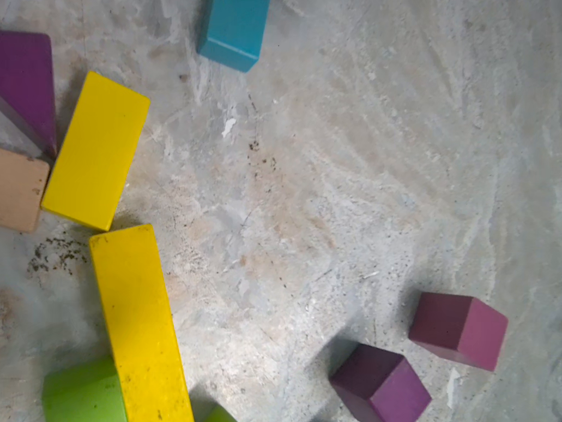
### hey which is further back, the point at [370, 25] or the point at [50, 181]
point at [370, 25]

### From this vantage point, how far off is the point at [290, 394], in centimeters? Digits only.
20.1

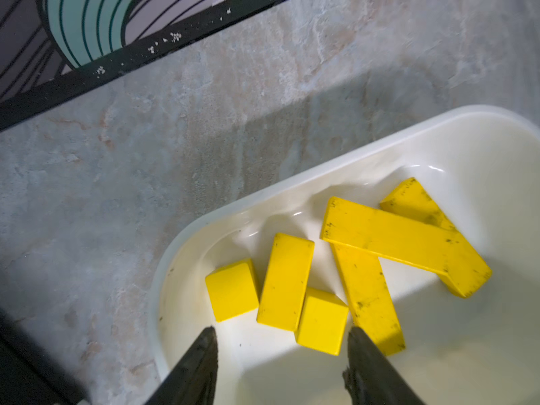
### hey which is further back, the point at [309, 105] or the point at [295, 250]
point at [309, 105]

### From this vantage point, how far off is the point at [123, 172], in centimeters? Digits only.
19.7

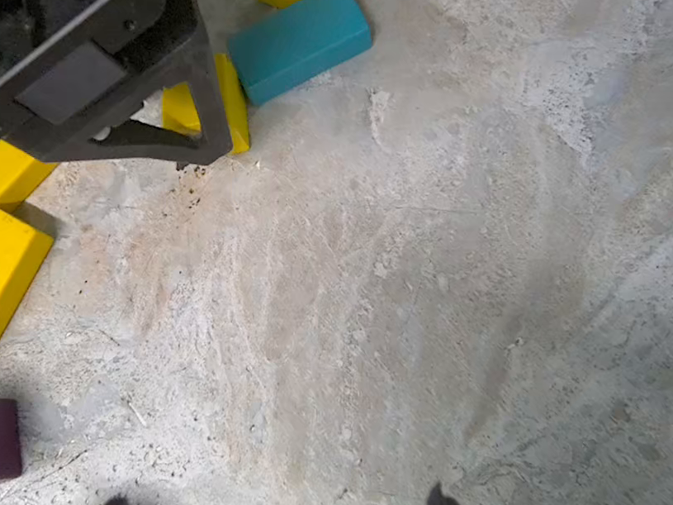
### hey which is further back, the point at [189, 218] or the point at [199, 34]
point at [189, 218]

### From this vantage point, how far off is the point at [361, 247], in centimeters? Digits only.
23.3

